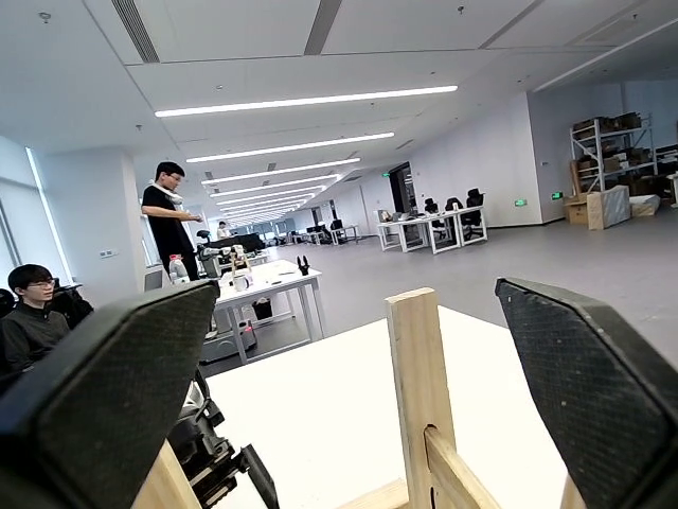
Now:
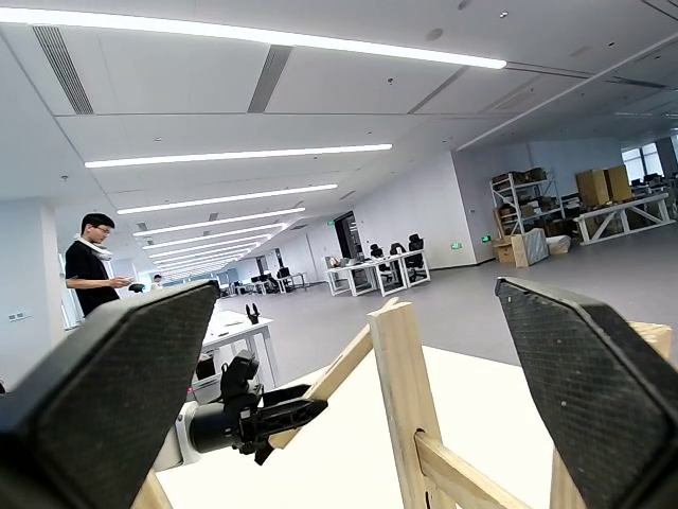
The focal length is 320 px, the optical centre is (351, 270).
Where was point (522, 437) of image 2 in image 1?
hidden
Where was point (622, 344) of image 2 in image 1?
on the gripper
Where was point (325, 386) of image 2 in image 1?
moved
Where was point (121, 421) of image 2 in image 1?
on the gripper
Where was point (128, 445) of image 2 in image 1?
on the gripper
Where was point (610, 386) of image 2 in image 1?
on the gripper
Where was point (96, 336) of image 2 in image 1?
on the gripper
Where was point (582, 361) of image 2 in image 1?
on the gripper
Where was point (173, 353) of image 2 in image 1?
on the gripper
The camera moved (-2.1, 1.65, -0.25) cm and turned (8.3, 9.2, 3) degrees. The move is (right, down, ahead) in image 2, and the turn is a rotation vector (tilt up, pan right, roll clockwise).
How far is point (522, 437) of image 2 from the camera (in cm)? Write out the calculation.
In image 1: hidden, so can't triangulate
Depth ≈ 41.5 cm
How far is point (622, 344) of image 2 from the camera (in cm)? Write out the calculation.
In image 1: it moves with the camera, so can't triangulate
Depth ≈ 5.6 cm
